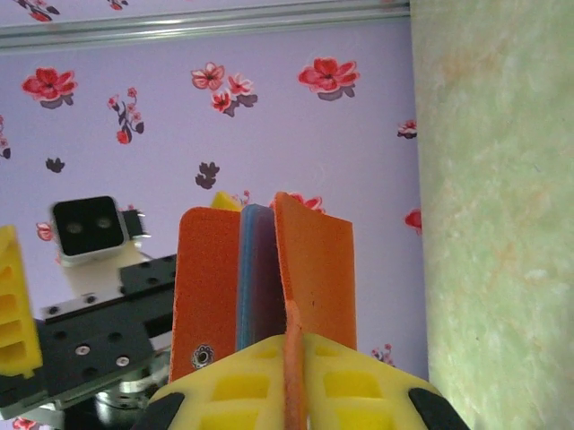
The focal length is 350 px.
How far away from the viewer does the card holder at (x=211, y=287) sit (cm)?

approx. 12.1 centimeters

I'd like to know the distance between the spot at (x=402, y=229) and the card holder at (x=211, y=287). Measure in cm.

approx. 61.8 centimeters

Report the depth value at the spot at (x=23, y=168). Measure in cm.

approx. 74.5 centimeters

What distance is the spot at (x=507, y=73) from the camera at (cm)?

approx. 32.0 centimeters

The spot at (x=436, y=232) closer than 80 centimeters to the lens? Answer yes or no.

yes

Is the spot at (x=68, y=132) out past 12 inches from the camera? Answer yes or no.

yes

